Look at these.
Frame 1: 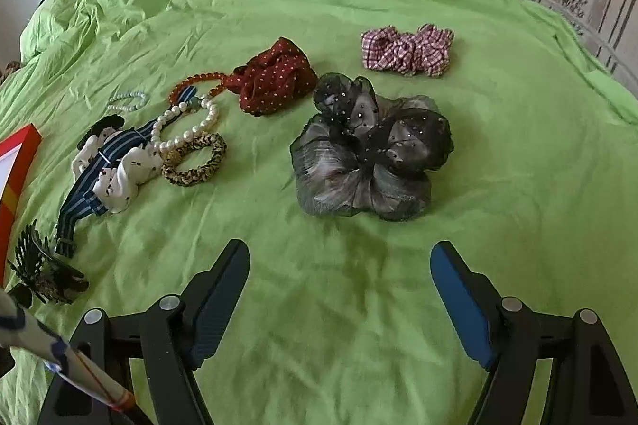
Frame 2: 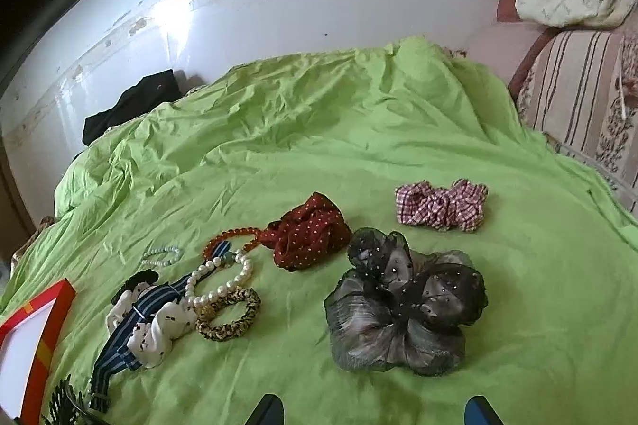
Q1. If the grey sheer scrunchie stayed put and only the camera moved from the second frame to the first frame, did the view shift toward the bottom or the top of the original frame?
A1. the bottom

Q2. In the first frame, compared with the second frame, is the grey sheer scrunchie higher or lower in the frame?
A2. higher

